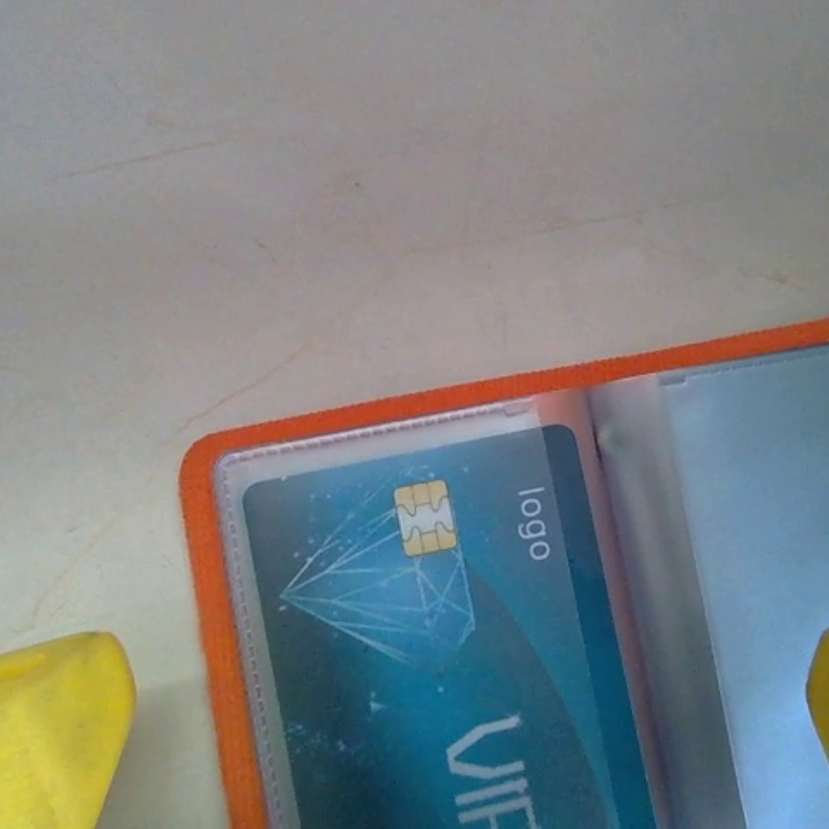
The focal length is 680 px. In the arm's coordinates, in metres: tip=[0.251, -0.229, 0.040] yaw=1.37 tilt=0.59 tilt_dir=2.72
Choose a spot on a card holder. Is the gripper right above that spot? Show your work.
Card holder: at (201, 589)
Going straight down, the gripper lands at: (450, 636)
Gap right in the picture ≈ -0.041 m
Gap up in the picture ≈ 0.008 m
Picture right, in the arm's axes = (cos(yaw), sin(yaw)) = (cos(1.37), sin(1.37)) = (0.199, 0.980)
Picture up, in the arm's axes = (-sin(yaw), cos(yaw)) = (-0.980, 0.199)
Move = gap right × picture right + gap up × picture up = -0.041 × (0.199, 0.980) + 0.008 × (-0.980, 0.199) = (-0.016, -0.039) m
Goal = tip + move = (0.251, -0.229) + (-0.016, -0.039) = (0.235, -0.268) m
Length of the move = √((-0.016)² + (-0.039)²) = 0.042 m
Lined up (within 0.02 m)? 0.042 ≥ 0.02, so no
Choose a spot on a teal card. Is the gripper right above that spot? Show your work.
Teal card: at (423, 676)
Going straight down, the gripper lands at: (450, 636)
Gap right in the picture ≈ -0.005 m
Gap up in the picture ≈ -0.007 m
Picture right, in the arm's axes = (cos(yaw), sin(yaw)) = (cos(1.37), sin(1.37)) = (0.199, 0.980)
Picture up, in the arm's axes = (-sin(yaw), cos(yaw)) = (-0.980, 0.199)
Move = gap right × picture right + gap up × picture up = -0.005 × (0.199, 0.980) + (-0.007) × (-0.980, 0.199) = (0.006, -0.006) m
Goal = tip + move = (0.251, -0.229) + (0.006, -0.006) = (0.257, -0.235) m
Length of the move = √(0.006² + (-0.006)²) = 0.008 m
Lined up (within 0.02 m)? 0.008 < 0.02, so yes
